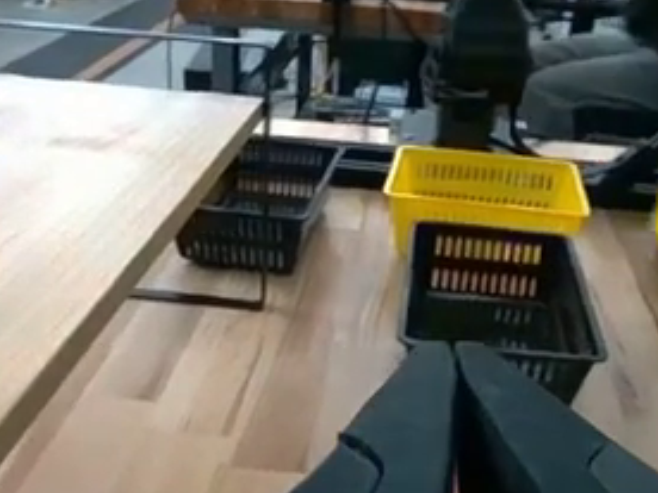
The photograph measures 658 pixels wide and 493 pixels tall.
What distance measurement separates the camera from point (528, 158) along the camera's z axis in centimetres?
64.1

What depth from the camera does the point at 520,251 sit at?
1.776 ft

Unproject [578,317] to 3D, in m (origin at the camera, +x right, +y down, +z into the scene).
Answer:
(0.153, 0.044, 0.462)

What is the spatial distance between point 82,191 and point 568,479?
1.027 ft

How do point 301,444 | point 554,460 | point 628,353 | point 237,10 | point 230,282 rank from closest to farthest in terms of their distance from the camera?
point 554,460 < point 301,444 < point 628,353 < point 230,282 < point 237,10

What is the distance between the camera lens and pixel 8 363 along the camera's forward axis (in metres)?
0.231

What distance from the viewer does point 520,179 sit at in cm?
64.1

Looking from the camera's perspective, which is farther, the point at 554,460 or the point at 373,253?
the point at 373,253

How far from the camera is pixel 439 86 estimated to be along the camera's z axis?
69.4 centimetres

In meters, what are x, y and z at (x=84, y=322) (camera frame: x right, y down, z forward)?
(-0.078, 0.024, 0.255)

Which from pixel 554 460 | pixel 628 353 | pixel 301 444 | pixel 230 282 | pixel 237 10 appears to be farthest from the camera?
pixel 237 10

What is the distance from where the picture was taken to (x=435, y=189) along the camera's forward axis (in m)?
0.652

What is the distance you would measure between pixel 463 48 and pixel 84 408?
16.73 inches

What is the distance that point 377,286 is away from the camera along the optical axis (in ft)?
1.892

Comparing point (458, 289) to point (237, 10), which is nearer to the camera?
point (458, 289)

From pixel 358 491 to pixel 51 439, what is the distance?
39.8 cm

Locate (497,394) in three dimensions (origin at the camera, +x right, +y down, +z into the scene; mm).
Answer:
(19, 16, 84)

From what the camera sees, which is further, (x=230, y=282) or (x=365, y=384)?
(x=230, y=282)

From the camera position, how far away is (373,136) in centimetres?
83.4

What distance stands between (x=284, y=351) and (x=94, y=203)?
0.656 ft

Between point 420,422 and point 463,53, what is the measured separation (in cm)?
62.6

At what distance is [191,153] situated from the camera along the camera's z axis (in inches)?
15.49

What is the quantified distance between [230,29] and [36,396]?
1613 millimetres
